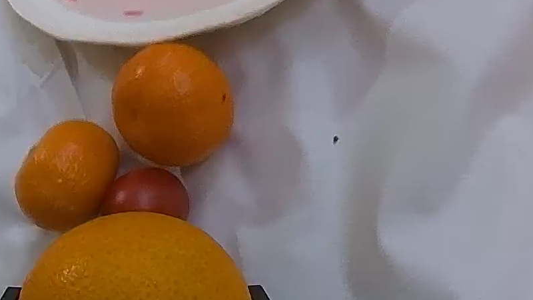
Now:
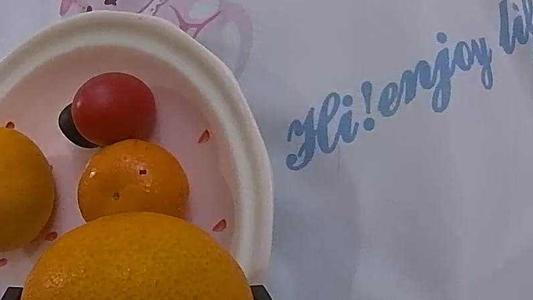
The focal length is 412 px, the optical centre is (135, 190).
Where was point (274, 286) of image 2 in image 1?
out of view
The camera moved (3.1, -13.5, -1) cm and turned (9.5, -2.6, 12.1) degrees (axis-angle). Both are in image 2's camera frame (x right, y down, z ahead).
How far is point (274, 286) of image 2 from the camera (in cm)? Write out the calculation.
In image 1: out of view, so can't triangulate
Estimated depth ~ 14.0 cm
